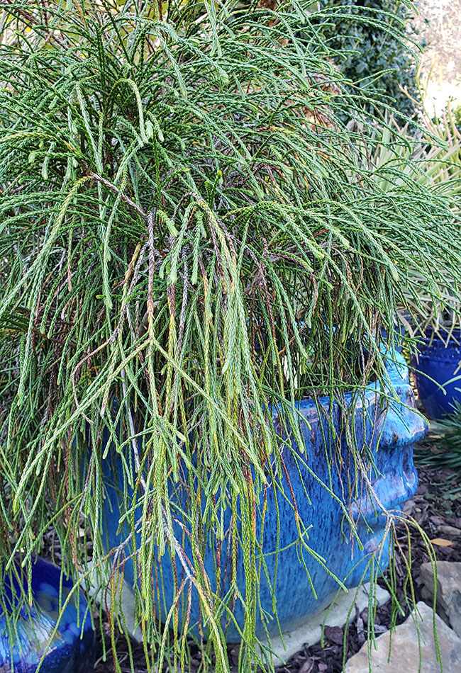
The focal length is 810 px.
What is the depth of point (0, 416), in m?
0.920
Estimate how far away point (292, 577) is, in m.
0.955
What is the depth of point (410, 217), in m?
0.868
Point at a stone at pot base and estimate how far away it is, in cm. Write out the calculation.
Position in the image: (323, 616)
Opposite edges: (273, 654), (379, 586)
Apparent span = sqrt((379 - 273)**2 + (654 - 586)**2) = 126 px
Real span ~ 17.0 cm
Depth = focal length * real span / apparent span = 810 * 17.0 / 126 = 109.3 cm
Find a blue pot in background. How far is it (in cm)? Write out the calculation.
Position in the image: (313, 513)
Opposite edges: (160, 606), (424, 433)
Apparent span = sqrt((424 - 160)**2 + (606 - 433)**2) = 316 px
Real span ~ 37.6 cm
Depth = focal length * real span / apparent span = 810 * 37.6 / 316 = 96.4 cm
